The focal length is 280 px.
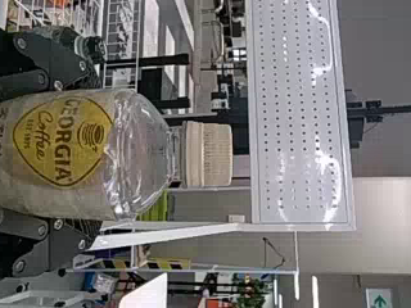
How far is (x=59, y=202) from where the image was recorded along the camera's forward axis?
4.08 inches

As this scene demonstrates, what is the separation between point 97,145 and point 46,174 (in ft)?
0.072

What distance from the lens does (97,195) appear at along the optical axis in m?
0.101

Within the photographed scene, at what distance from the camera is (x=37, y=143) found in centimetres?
9.9

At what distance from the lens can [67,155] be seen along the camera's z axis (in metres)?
0.098

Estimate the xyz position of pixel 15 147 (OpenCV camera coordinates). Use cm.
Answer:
(-6.9, -0.3, 10.1)

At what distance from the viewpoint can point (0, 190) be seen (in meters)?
0.105

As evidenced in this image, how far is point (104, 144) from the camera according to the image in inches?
3.85

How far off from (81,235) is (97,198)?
4.7 cm

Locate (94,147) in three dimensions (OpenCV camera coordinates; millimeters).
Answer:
(-39, -2, 97)

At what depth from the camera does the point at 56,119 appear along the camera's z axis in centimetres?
10.0

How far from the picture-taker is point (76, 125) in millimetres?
99

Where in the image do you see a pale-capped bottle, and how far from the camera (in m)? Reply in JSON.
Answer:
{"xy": [66, 150], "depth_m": 0.098}

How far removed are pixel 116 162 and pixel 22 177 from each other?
0.035m
